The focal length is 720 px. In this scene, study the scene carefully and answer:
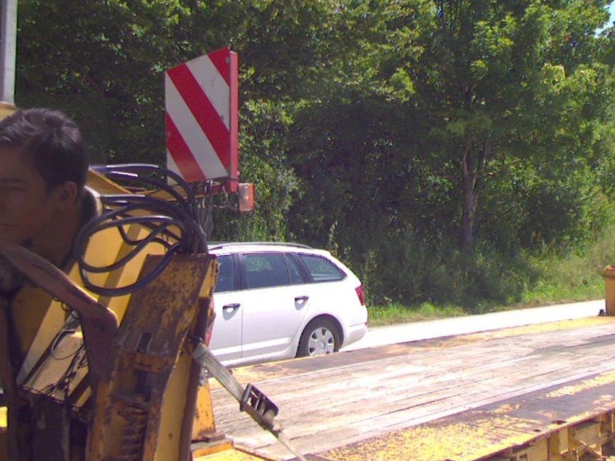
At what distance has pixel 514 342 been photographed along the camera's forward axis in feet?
21.7

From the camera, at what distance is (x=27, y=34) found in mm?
2378

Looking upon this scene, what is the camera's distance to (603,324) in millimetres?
8079

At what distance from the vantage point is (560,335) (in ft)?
23.4

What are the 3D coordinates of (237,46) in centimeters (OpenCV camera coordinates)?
(-23, -59, 238)

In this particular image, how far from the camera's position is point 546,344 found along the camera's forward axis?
6390 mm

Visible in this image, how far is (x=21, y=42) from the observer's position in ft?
7.80

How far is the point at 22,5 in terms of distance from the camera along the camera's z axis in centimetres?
242

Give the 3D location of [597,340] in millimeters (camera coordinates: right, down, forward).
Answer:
(2672, 981, 6616)

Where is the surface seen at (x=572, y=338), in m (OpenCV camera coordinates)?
(2.52, 0.99, 6.81)

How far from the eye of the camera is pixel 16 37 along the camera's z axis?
2.42 meters

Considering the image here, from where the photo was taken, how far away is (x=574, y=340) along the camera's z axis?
259 inches
